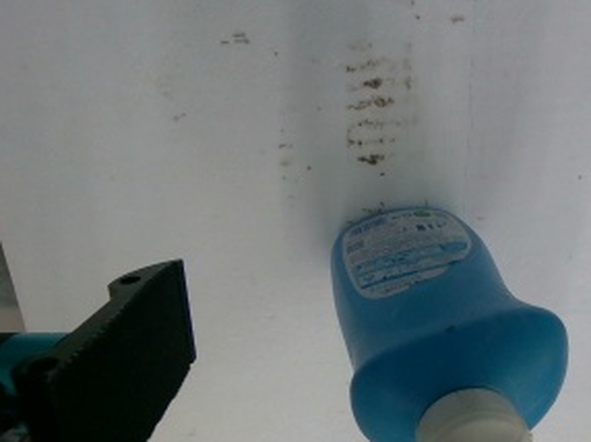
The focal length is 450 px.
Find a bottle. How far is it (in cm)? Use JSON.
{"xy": [457, 350], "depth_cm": 14.6}
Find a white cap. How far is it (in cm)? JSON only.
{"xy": [474, 434], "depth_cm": 12.2}
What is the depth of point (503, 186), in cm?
29.8
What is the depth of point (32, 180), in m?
0.275
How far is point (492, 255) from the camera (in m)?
0.315
